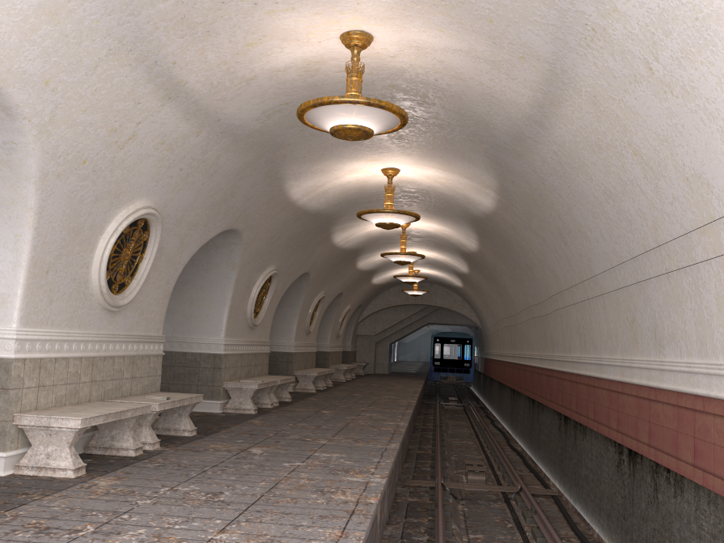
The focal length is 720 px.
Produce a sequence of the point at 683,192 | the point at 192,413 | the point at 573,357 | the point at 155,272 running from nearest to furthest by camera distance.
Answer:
the point at 683,192 → the point at 155,272 → the point at 573,357 → the point at 192,413

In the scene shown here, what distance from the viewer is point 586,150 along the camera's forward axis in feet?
21.6

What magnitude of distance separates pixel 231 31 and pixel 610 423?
5912 millimetres

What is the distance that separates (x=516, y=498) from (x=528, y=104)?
6.34 m

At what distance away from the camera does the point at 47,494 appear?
17.5ft

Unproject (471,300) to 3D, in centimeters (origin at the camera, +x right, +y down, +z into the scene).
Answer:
(420, 112, 2755)

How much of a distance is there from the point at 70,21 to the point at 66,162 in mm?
1455

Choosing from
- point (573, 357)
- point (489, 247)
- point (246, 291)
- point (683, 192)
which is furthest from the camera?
point (489, 247)

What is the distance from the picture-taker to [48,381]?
6.60 metres

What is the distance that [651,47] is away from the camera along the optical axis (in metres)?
4.46

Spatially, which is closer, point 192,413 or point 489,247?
point 192,413

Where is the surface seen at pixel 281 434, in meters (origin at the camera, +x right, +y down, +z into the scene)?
(-1.07, 2.16, 9.50)

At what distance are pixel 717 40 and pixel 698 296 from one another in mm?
2250

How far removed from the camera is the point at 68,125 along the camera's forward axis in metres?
5.78

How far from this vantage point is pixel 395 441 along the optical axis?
932cm

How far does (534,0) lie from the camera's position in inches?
197

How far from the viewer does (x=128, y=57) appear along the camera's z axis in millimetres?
5698

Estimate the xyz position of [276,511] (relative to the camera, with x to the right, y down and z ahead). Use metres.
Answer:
(-0.62, 1.73, 5.17)

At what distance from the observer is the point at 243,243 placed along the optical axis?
11.4m

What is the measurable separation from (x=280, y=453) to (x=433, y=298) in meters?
22.7

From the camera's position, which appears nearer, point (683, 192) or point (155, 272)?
point (683, 192)

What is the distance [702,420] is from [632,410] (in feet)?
6.40
